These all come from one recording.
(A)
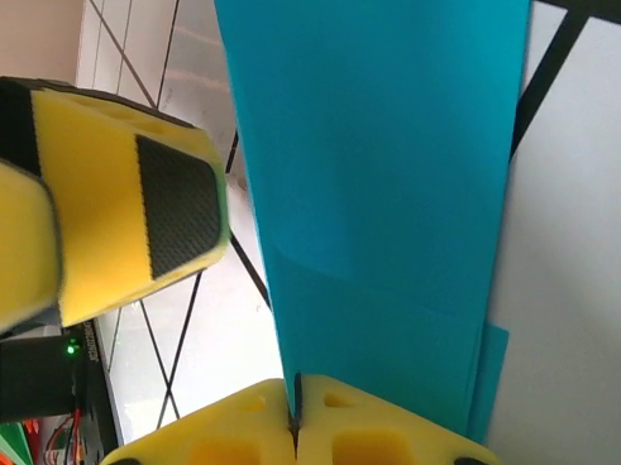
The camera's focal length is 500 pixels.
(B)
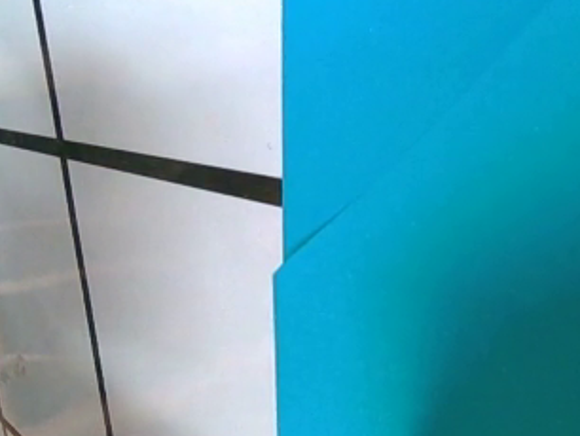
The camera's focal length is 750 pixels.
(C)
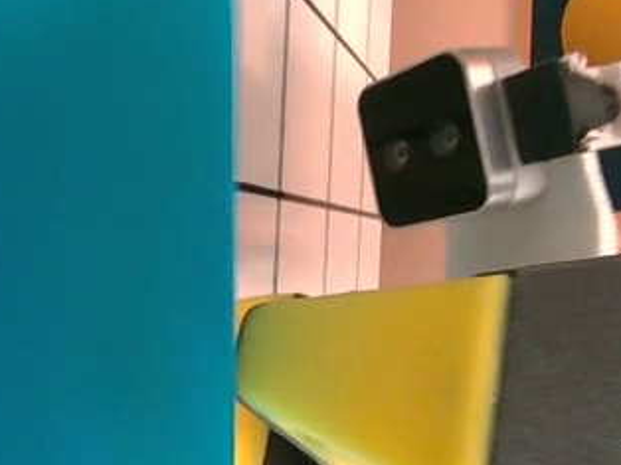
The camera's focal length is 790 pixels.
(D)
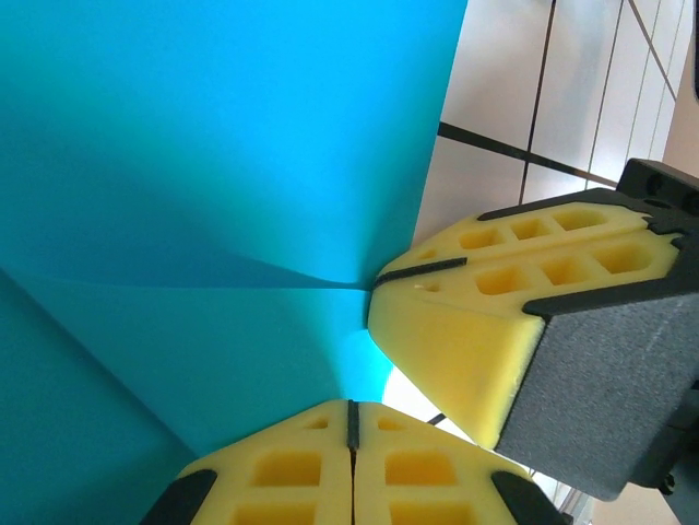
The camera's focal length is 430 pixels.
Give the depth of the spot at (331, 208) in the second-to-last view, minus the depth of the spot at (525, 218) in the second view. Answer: 0.404 m
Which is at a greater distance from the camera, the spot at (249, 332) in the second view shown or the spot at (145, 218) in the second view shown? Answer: the spot at (145, 218) in the second view shown
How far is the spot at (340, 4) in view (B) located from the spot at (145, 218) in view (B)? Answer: about 0.068 m
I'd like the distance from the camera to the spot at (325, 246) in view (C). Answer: about 0.460 m
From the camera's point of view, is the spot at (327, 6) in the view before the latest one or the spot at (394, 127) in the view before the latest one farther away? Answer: the spot at (327, 6) in the view before the latest one
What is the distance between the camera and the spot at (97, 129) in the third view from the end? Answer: about 0.149 m
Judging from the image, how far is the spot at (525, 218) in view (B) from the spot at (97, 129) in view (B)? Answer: about 0.100 m
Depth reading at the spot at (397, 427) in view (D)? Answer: about 0.079 m
